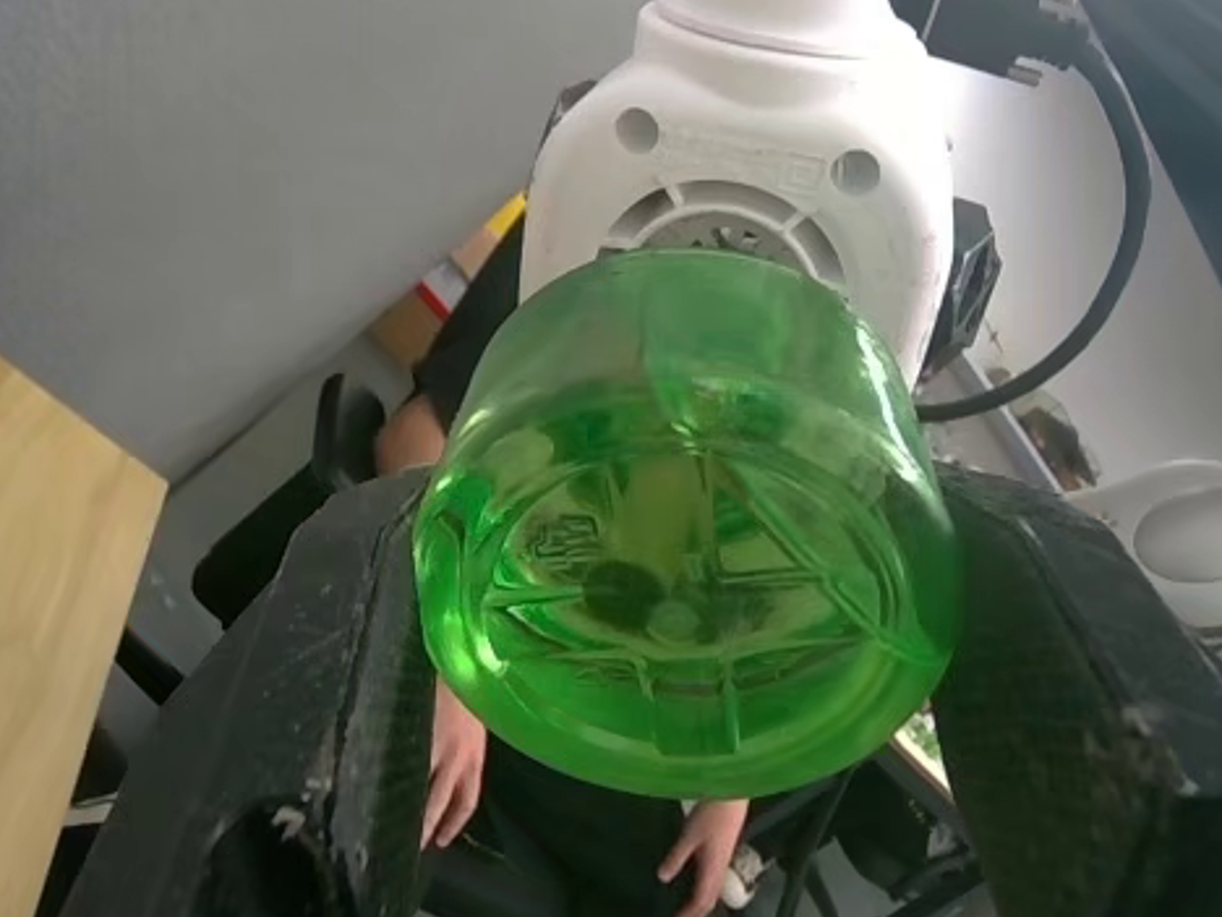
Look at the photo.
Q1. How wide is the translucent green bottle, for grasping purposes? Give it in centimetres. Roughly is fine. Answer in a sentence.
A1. Measured across, the translucent green bottle comes to 4 centimetres.

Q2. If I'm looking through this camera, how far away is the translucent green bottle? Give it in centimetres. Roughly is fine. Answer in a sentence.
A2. From the look of it, the translucent green bottle is 9 centimetres from the camera.

